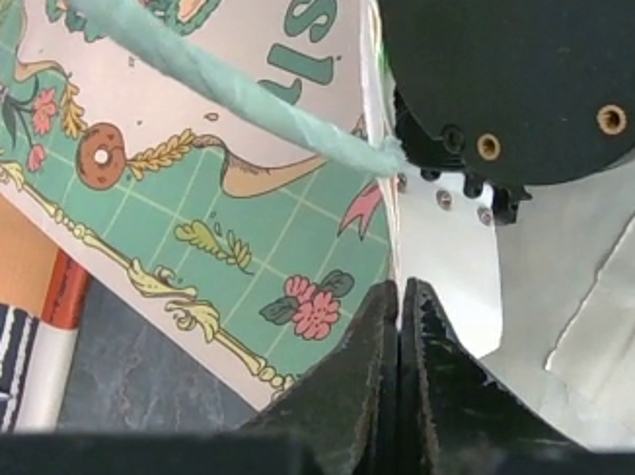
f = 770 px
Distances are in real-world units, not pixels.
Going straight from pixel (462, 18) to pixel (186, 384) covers 31.4 centimetres.
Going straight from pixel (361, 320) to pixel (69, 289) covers 28.9 centimetres.
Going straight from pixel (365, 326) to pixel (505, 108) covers 3.9 centimetres.
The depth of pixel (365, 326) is 11.8 centimetres.
